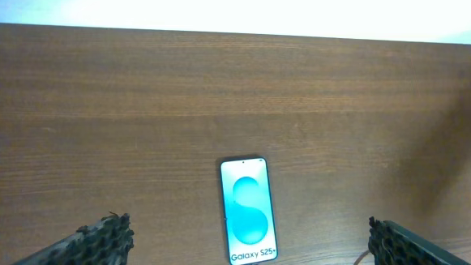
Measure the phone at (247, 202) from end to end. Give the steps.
Actual size ≈ 15.5 cm
Opposite edges: (243, 159), (254, 262)
Size in pixels = √((254 − 243)² + (262 − 159)²) = 104 px
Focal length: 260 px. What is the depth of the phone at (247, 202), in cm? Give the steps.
Distance from the camera = focal length × actual size ÷ size in pixels = 260 × 15.5 ÷ 104 = 38.8 cm
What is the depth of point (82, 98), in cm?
39.5
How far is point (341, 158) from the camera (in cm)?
46.4
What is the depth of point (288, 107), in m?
0.461
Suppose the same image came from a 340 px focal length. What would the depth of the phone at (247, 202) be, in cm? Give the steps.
Distance from the camera = focal length × actual size ÷ size in pixels = 340 × 15.5 ÷ 104 = 50.7 cm
